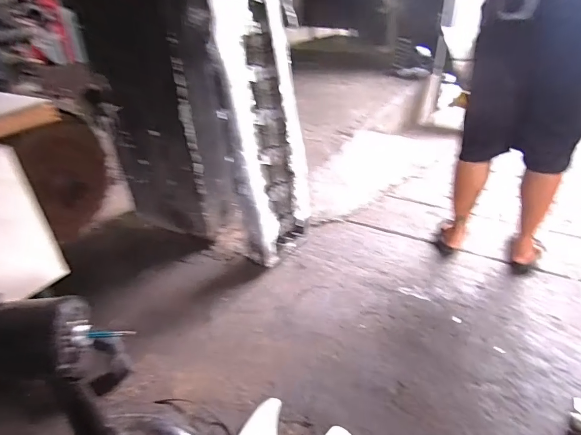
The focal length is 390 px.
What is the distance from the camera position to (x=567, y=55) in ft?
3.636

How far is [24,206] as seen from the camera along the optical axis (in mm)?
750

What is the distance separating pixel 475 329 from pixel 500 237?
57.3cm

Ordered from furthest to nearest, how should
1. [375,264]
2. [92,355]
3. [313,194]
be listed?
[313,194], [375,264], [92,355]

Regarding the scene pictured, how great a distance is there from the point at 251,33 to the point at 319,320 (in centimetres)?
91.3

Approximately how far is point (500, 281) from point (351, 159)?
3.819ft

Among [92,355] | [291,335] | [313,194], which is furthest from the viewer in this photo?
[313,194]

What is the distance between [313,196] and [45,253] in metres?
1.298

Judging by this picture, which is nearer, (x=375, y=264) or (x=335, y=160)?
(x=375, y=264)

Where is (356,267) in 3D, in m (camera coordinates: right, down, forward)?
(0.243, 0.185, 1.390)

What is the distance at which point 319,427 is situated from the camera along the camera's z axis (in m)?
0.873

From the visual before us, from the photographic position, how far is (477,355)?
103.2cm

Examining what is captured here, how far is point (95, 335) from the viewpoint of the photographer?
594 millimetres

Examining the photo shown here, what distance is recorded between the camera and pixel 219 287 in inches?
49.39

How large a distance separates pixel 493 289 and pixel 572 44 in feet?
2.465

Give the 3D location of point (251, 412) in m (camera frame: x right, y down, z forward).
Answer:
(-0.093, 0.473, 0.908)

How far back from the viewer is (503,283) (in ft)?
4.205

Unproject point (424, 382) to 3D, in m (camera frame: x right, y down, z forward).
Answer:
(0.346, 0.425, 0.959)

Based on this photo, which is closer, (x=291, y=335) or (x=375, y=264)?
(x=291, y=335)

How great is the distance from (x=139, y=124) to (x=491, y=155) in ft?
4.151

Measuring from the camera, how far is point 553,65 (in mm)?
1134

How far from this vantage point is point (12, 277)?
0.771 m

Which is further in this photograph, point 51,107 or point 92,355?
point 92,355
